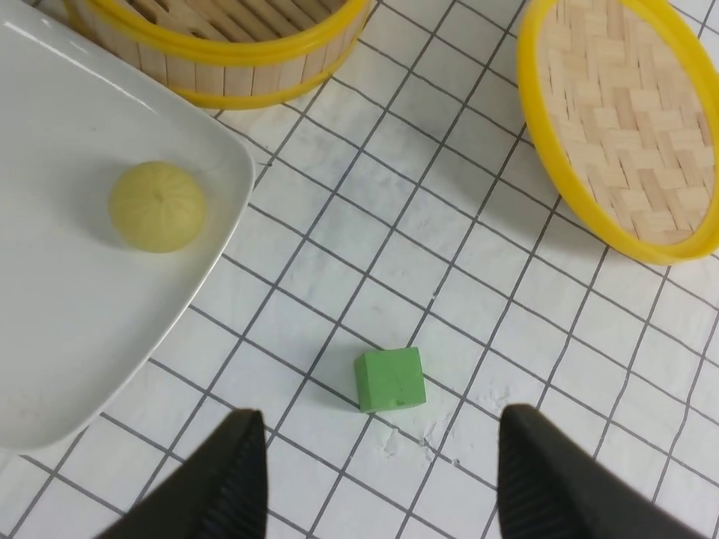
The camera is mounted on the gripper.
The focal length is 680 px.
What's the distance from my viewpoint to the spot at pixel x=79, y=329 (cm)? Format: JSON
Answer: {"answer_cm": 40.7}
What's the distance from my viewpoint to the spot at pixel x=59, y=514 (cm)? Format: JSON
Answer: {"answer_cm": 37.7}
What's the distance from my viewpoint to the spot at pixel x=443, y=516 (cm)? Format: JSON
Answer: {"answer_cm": 42.1}
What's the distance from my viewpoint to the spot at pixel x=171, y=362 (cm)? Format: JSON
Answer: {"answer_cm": 41.7}
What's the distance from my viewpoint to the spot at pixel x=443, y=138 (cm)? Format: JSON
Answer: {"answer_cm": 51.2}
